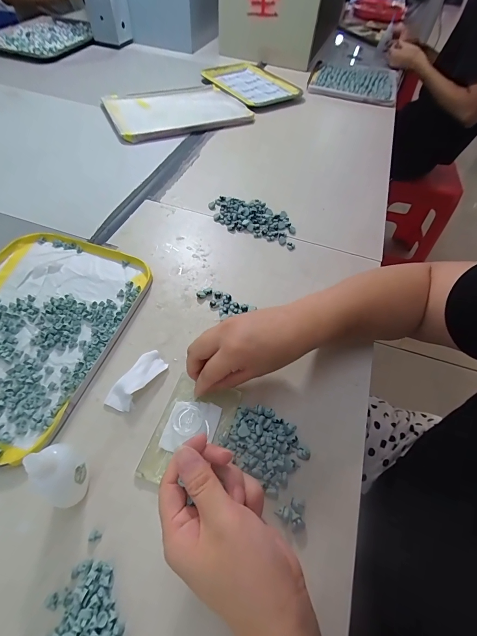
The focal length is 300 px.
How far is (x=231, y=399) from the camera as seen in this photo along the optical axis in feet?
1.039

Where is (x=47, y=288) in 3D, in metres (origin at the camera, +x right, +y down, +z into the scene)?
(-0.244, -0.037, 0.384)

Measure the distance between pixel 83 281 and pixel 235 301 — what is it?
203 mm

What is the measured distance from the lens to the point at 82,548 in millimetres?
240

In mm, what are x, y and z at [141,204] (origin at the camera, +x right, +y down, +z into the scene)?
(-164, -192, 508)

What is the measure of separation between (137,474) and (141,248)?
0.304 metres

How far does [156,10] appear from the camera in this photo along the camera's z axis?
93.1cm

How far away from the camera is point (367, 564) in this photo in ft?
1.223

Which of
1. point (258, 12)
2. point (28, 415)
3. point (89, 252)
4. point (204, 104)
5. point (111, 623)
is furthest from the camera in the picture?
point (258, 12)

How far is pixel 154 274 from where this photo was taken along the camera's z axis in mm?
415

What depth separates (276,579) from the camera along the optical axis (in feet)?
0.570

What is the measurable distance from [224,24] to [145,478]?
1274 mm

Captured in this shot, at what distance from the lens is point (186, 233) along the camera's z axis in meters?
0.471

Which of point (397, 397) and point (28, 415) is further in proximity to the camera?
point (397, 397)

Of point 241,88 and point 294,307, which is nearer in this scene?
point 294,307

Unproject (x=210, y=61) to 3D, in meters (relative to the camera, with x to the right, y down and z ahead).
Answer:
(-0.091, -0.826, 0.969)

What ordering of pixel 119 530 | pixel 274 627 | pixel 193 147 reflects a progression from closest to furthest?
pixel 274 627 < pixel 119 530 < pixel 193 147

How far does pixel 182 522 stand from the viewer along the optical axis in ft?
0.634

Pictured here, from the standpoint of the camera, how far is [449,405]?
505mm

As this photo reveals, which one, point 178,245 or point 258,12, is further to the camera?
point 258,12

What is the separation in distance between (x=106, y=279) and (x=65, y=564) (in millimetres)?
300

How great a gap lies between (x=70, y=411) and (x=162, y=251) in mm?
250
